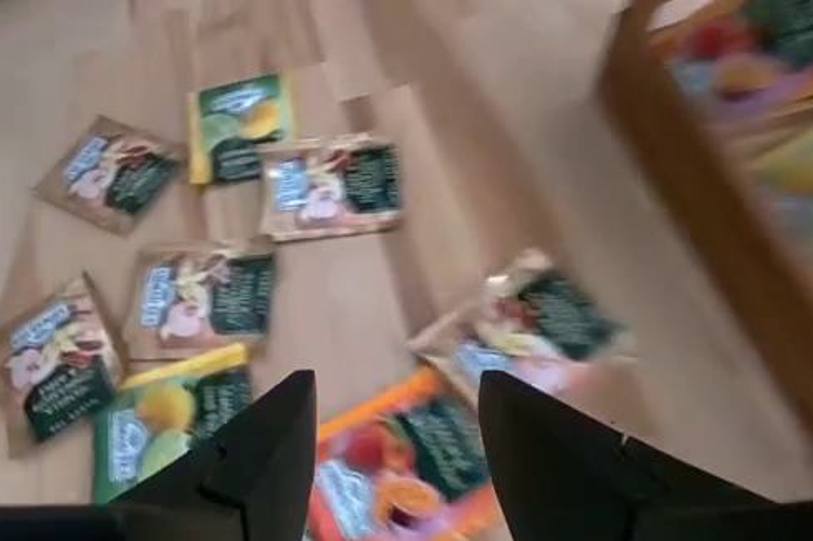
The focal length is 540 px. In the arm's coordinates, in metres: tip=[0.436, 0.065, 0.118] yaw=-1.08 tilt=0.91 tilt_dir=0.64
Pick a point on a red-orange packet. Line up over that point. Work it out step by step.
Red-orange packet: at (403, 488)
Going straight down, the gripper lands at: (439, 496)
Offset right in the image ≈ -0.014 m
Offset up in the image ≈ 0.003 m
Image right, in the arm's axes = (cos(yaw), sin(yaw)) = (cos(-1.08), sin(-1.08)) = (0.471, -0.882)
Image up, in the arm's axes = (-sin(yaw), cos(yaw)) = (0.882, 0.471)
Move = offset right × image right + offset up × image up = -0.014 × (0.471, -0.882) + 0.003 × (0.882, 0.471) = (-0.004, 0.014) m
Target = tip + move = (0.436, 0.065) + (-0.004, 0.014) = (0.432, 0.079) m
Distance to move = √((-0.004)² + 0.014²) = 0.015 m
Lined up already (within 0.02 m)? 0.015 < 0.02, so yes
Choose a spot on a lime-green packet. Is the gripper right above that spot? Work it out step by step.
Lime-green packet: at (177, 399)
Going straight down, the gripper lands at: (439, 496)
Offset right in the image ≈ -0.113 m
Offset up in the image ≈ 0.043 m
Image right, in the arm's axes = (cos(yaw), sin(yaw)) = (cos(-1.08), sin(-1.08)) = (0.471, -0.882)
Image up, in the arm's axes = (-sin(yaw), cos(yaw)) = (0.882, 0.471)
Move = offset right × image right + offset up × image up = -0.113 × (0.471, -0.882) + 0.043 × (0.882, 0.471) = (-0.015, 0.120) m
Target = tip + move = (0.436, 0.065) + (-0.015, 0.120) = (0.421, 0.185) m
Distance to move = √((-0.015)² + 0.120²) = 0.121 m
Lined up (within 0.02 m)? 0.121 ≥ 0.02, so no
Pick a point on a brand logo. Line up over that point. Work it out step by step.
Brand logo: at (35, 331)
Going straight down, the gripper lands at: (439, 496)
Offset right in the image ≈ -0.196 m
Offset up in the image ≈ 0.082 m
Image right, in the arm's axes = (cos(yaw), sin(yaw)) = (cos(-1.08), sin(-1.08)) = (0.471, -0.882)
Image up, in the arm's axes = (-sin(yaw), cos(yaw)) = (0.882, 0.471)
Move = offset right × image right + offset up × image up = -0.196 × (0.471, -0.882) + 0.082 × (0.882, 0.471) = (-0.020, 0.211) m
Target = tip + move = (0.436, 0.065) + (-0.020, 0.211) = (0.416, 0.276) m
Distance to move = √((-0.020)² + 0.211²) = 0.212 m
Lined up already (within 0.02 m)? 0.212 ≥ 0.02, so no
